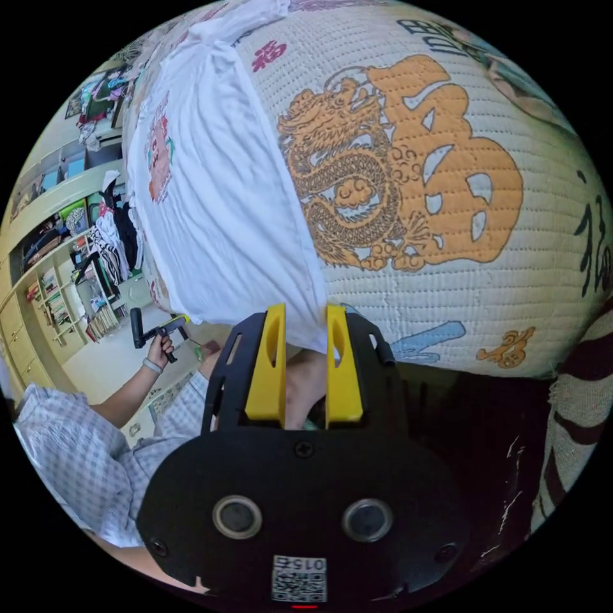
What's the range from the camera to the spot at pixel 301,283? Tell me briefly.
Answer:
Roughly 0.161 metres.
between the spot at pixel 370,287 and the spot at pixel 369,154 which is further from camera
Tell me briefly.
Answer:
The farther one is the spot at pixel 370,287.
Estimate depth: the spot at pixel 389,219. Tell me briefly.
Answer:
I'd estimate 0.098 metres.
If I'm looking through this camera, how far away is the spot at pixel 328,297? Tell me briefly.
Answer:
Approximately 0.156 metres.
